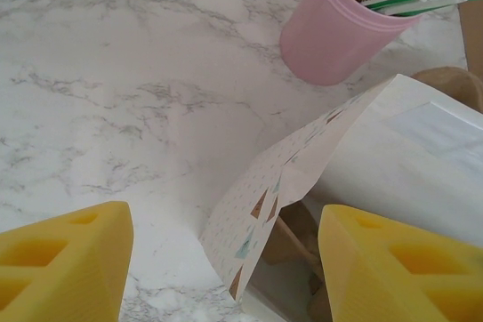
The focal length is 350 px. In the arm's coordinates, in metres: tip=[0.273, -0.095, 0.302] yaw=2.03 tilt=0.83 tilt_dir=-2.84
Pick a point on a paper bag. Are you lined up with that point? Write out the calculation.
Paper bag: at (402, 159)
Going straight down, the gripper lands at: (184, 222)
Offset right in the picture ~ 0.130 m
Offset up in the picture ~ 0.040 m
Picture right, in the arm's axes = (cos(yaw), sin(yaw)) = (cos(2.03), sin(2.03)) = (-0.443, 0.896)
Picture up, in the arm's axes = (-sin(yaw), cos(yaw)) = (-0.896, -0.443)
Move = offset right * picture right + offset up * picture up = 0.130 * (-0.443, 0.896) + 0.040 * (-0.896, -0.443) = (-0.093, 0.099) m
New position = tip + move = (0.273, -0.095) + (-0.093, 0.099) = (0.180, 0.004) m
Distance to move = sqrt((-0.093)**2 + 0.099**2) = 0.136 m
Lined up (within 0.02 m)? 0.136 >= 0.02, so no
